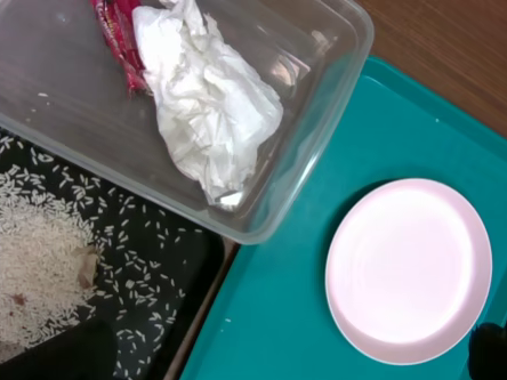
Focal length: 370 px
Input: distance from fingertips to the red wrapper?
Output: 277 mm
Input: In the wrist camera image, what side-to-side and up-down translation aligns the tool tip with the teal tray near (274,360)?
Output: left: 20 mm / down: 220 mm
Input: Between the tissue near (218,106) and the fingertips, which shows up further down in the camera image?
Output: the fingertips
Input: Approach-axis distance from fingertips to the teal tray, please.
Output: 186 mm
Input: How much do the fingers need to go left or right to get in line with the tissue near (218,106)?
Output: left: 62 mm
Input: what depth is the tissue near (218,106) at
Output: 300 mm
